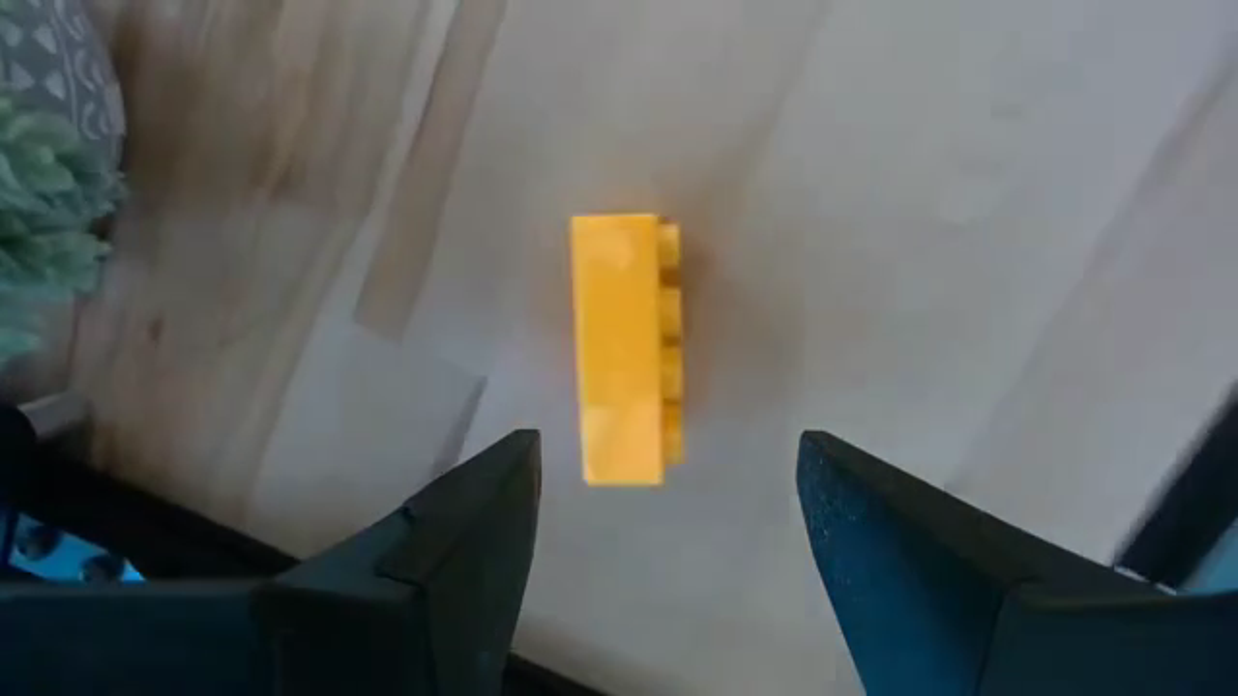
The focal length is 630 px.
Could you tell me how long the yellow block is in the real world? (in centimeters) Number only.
6.7
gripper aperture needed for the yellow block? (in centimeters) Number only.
2.7
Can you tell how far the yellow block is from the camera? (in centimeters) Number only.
14.9
